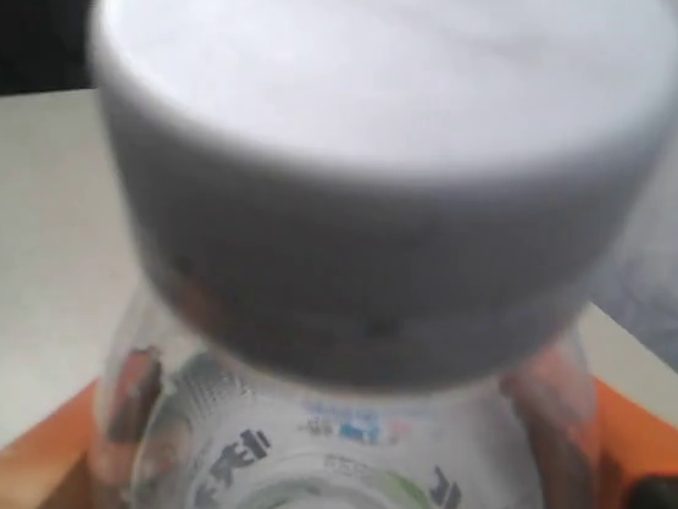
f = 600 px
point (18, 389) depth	41.1 cm
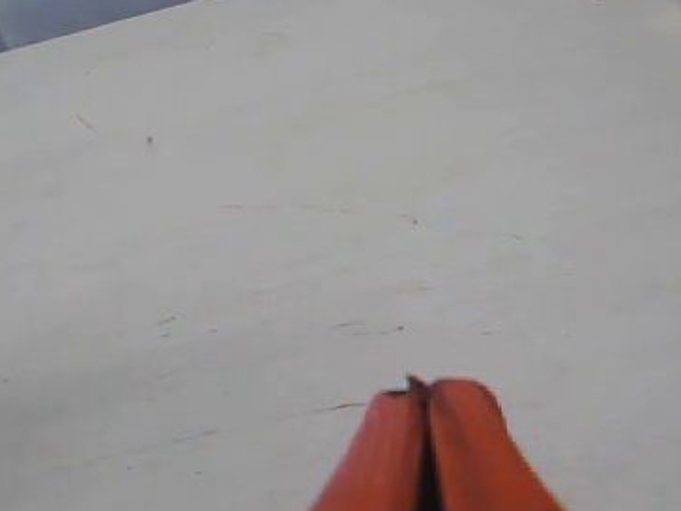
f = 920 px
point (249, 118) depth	52.5 cm
